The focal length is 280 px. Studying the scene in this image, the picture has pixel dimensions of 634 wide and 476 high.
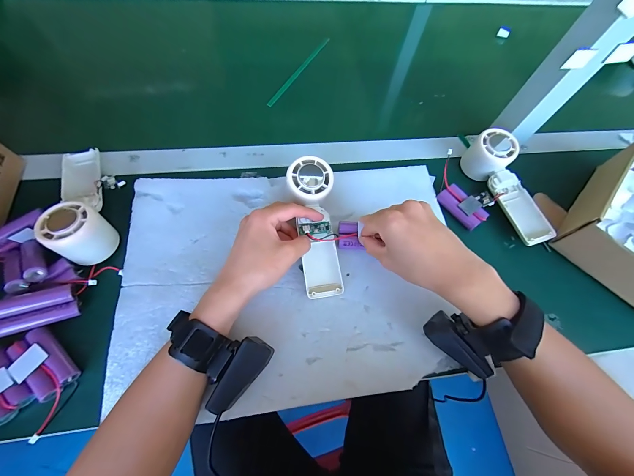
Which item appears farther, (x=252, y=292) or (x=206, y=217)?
(x=206, y=217)

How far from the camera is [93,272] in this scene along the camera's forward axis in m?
0.32

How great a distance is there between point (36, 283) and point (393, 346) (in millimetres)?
385

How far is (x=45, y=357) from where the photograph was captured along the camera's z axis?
277 millimetres

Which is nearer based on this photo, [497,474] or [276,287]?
[276,287]

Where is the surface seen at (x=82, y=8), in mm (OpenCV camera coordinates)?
(-552, -542, 660)

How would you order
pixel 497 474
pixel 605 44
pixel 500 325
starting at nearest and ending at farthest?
pixel 500 325, pixel 605 44, pixel 497 474

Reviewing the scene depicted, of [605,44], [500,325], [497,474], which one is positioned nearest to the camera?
[500,325]

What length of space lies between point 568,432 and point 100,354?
45.1 centimetres

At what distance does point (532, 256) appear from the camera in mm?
381

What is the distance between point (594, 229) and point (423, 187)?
198 millimetres

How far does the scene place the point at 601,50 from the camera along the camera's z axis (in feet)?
1.00

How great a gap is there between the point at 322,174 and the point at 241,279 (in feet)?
0.51

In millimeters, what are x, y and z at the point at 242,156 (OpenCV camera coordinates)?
(-111, -121, 415)

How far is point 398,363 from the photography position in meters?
0.30

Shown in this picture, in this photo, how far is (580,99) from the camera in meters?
0.69

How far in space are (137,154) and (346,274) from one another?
347 millimetres

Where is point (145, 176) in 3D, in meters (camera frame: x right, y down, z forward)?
(-0.225, -0.081, 0.368)

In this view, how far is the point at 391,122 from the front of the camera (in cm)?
88.5

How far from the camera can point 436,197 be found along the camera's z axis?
396 mm

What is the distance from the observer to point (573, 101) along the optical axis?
703mm

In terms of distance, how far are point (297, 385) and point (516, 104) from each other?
1.536 ft

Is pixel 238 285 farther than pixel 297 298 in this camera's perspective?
No
